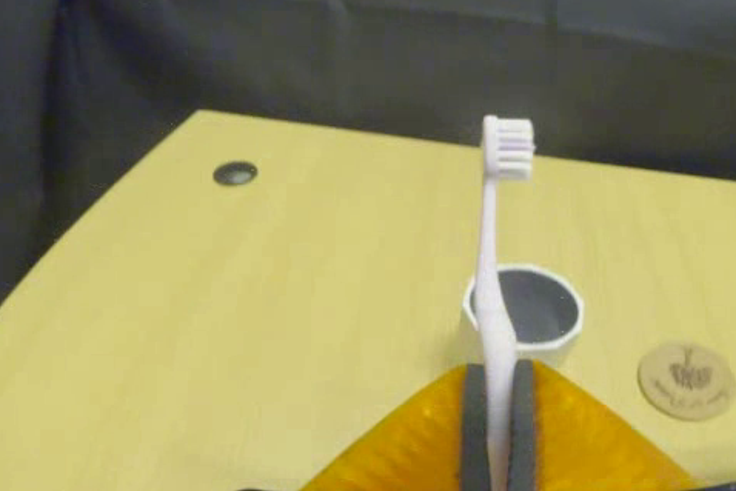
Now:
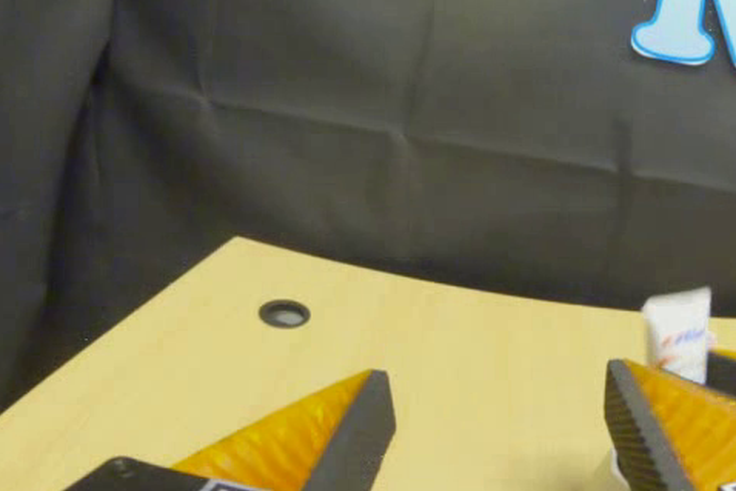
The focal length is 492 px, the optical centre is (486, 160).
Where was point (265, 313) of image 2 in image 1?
[219, 175]
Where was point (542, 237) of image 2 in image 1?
[478, 92]
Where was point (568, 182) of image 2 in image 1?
[498, 38]
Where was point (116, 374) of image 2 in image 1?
[92, 241]
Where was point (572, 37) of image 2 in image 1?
out of view
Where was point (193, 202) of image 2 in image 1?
[159, 83]
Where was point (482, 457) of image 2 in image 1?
[388, 287]
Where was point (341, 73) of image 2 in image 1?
out of view
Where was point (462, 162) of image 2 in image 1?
[397, 24]
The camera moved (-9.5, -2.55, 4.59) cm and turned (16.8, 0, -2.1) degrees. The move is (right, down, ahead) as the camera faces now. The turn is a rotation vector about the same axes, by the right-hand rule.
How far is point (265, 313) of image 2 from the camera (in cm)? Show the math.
Match in image 1: (219, 175)
Lens distortion: too large to triangulate
Depth ≈ 49.2 cm
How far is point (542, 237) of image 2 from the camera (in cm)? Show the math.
Match in image 1: (478, 92)
Lens distortion: too large to triangulate
Depth ≈ 71.6 cm
